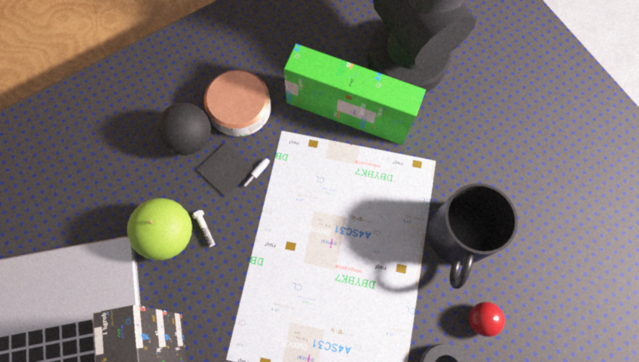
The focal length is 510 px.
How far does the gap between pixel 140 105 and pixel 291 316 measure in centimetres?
34.8

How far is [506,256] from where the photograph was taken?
2.100 feet

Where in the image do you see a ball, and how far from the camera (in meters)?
(183,129), 0.614 meters

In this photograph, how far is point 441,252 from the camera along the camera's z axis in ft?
2.026

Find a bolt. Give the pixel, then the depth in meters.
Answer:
[203, 227], 0.632 meters

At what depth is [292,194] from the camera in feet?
2.157

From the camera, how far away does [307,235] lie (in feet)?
2.106

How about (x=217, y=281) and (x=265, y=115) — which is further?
(x=265, y=115)

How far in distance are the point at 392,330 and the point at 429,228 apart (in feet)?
0.440

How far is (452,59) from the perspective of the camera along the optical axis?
723mm

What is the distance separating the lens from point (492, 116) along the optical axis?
698mm

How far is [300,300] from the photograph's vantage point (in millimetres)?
618

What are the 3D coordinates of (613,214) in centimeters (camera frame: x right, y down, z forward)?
(38.2, 4.4, 65.9)

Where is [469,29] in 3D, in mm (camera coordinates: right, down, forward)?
(180, -182, 609)

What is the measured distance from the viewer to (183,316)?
0.609 meters

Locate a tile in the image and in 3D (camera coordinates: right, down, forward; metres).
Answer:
(225,169), at (-0.123, -0.015, 0.663)

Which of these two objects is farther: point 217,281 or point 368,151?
point 368,151

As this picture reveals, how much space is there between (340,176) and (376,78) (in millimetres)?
138

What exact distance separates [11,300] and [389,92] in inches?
20.12
